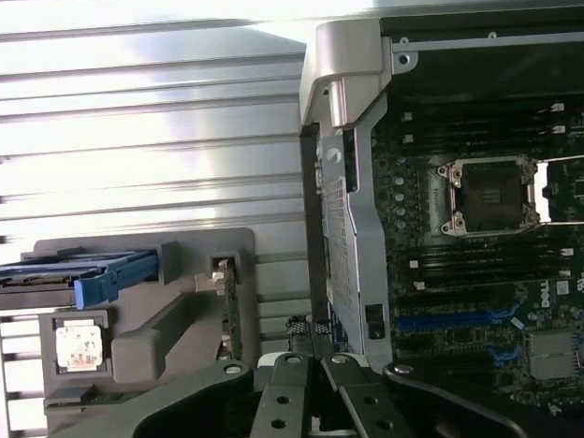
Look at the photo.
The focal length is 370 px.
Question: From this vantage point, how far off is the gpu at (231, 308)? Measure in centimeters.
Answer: 29.5 cm

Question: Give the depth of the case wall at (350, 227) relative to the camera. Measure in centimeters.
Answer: 21.2 cm

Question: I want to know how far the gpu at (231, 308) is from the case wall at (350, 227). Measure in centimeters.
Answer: 13.4 cm

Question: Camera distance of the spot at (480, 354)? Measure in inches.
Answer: 14.1 in

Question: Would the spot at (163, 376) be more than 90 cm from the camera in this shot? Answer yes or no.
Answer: no

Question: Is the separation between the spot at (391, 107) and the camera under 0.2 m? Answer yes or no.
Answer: no

